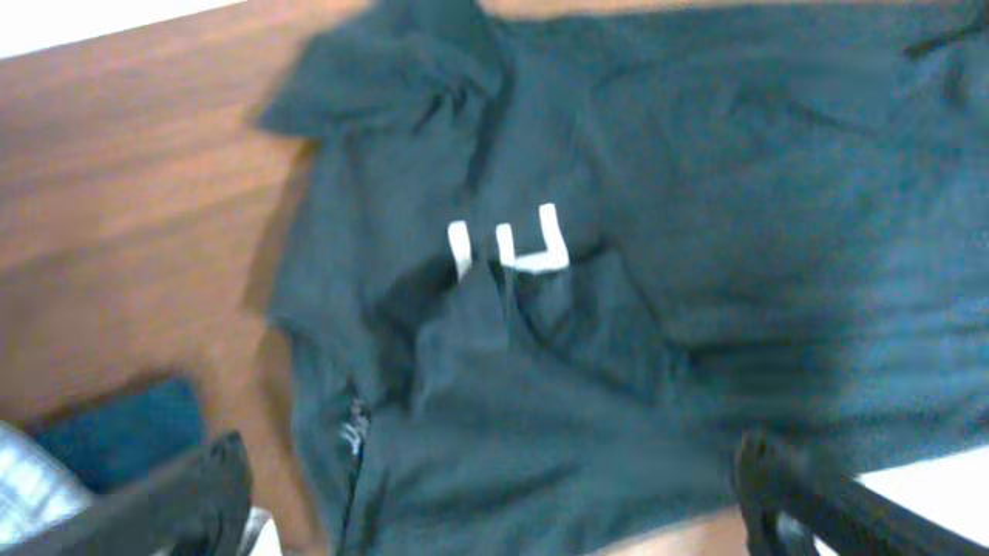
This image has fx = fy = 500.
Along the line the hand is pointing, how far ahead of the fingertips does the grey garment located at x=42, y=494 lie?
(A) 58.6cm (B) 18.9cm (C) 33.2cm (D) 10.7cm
(D)
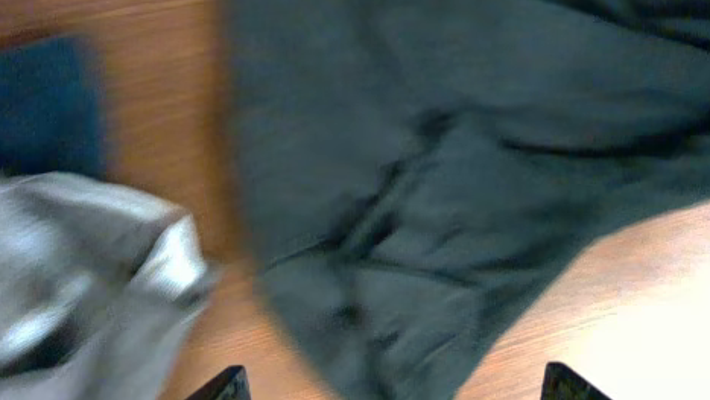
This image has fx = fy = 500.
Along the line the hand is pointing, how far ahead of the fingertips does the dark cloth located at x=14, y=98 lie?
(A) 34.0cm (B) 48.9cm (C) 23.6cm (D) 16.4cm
(D)
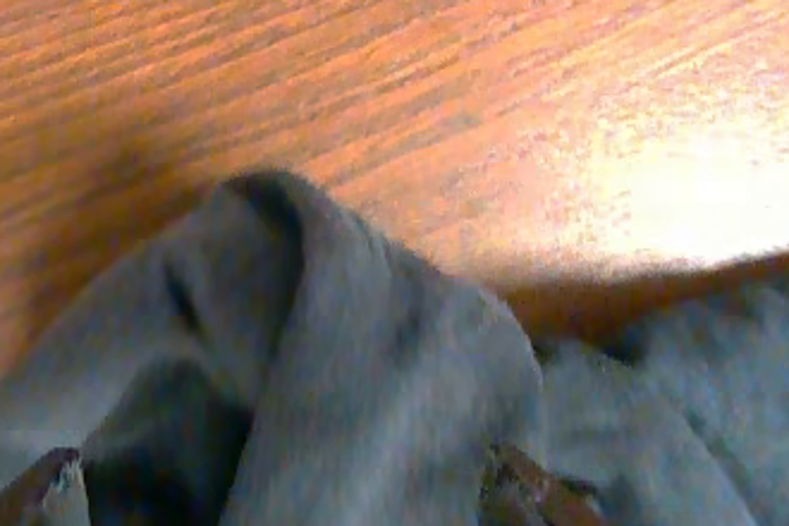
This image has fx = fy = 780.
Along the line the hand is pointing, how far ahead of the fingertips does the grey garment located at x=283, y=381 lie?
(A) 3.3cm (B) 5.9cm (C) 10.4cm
(A)
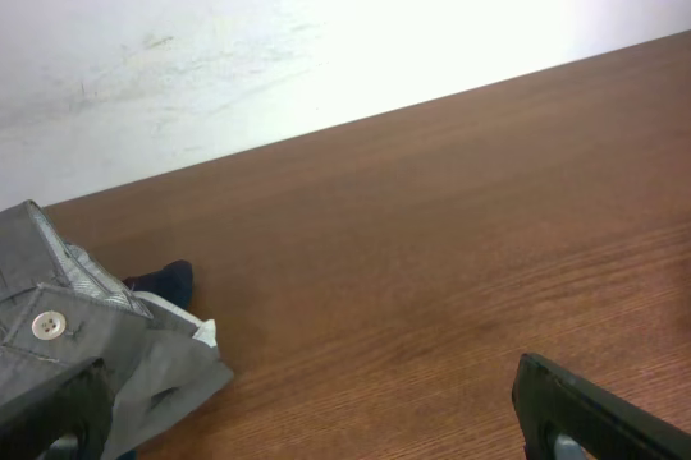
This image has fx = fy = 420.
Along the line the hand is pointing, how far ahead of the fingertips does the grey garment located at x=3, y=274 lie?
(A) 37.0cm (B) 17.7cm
(B)
